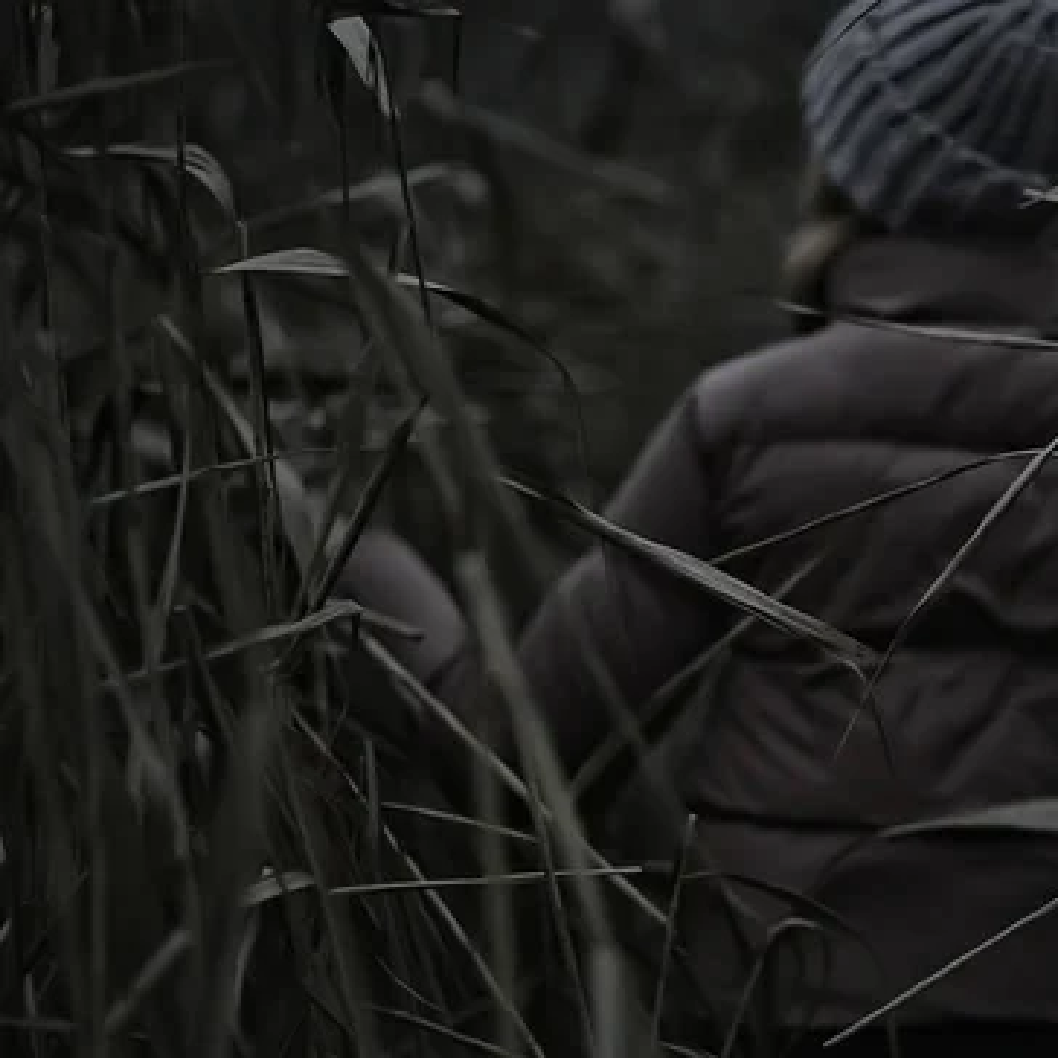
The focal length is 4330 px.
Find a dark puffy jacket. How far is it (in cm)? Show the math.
Location: (954, 667)
Opposite edges: (893, 239), (919, 1015)
Span in pixels = sqrt((919 - 893)^2 + (1015 - 239)^2) = 776 px
Actual span ≈ 43.3 cm
Distance = focal length * actual span / span in pixels = 4330 * 43.3 / 776 = 241.6 cm
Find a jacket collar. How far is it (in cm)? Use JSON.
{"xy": [954, 283], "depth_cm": 244.6}
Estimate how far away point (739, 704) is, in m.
2.464
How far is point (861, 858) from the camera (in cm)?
240.8
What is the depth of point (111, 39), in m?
1.780
